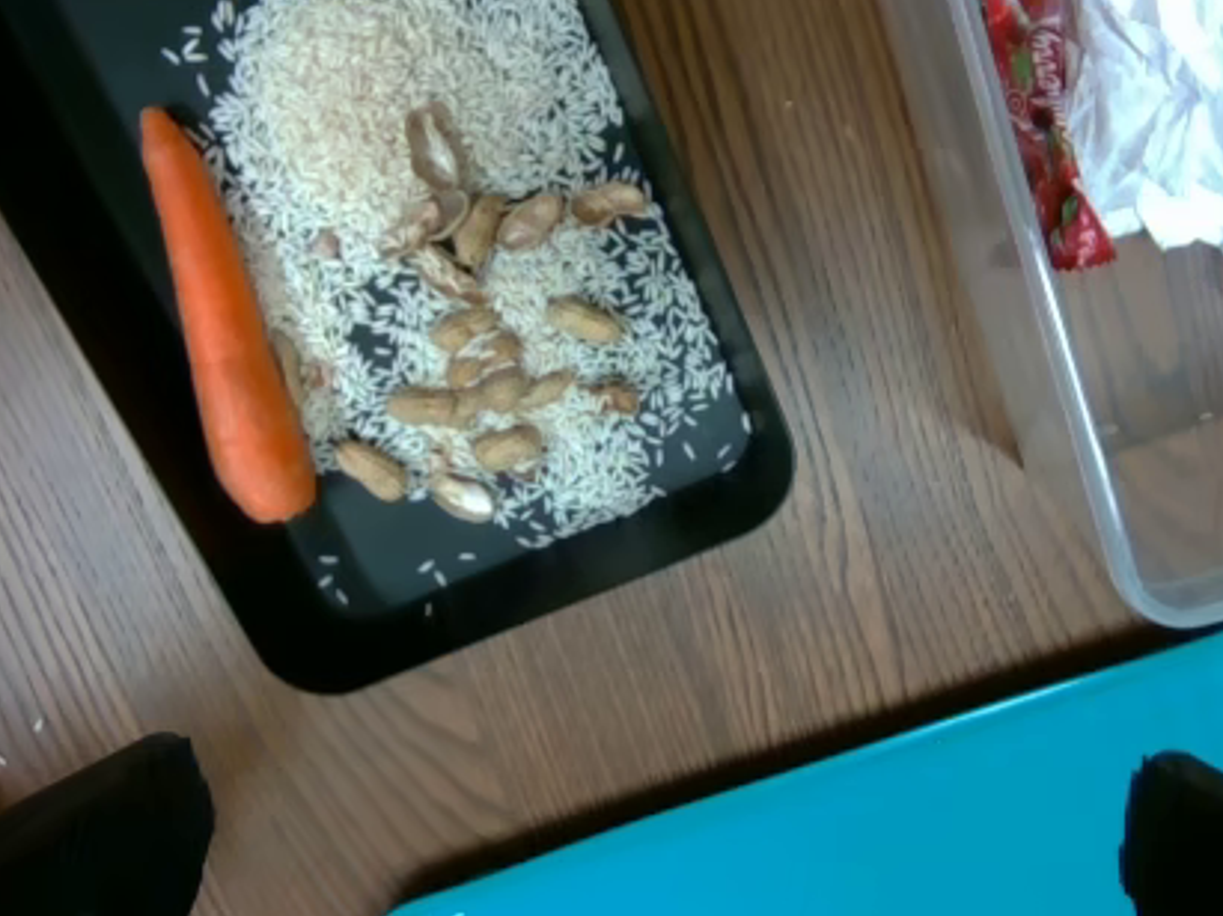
Question: From which side should air be blown at the bare teal tray at (x=900, y=863) to move it toward the photo's middle, left or right?
Answer: right

Question: Moving leftward in the image from the red wrapper, is the gripper heading away from or toward the rice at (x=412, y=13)?
Answer: toward

Question: If the photo were read like a map with north at the top, which of the carrot or the red wrapper would be further south?
Answer: the carrot

Question: A vertical partition drawn in the image halfway between the red wrapper and the rice splits the picture in two. Which part holds the rice: left or right?
Answer: left

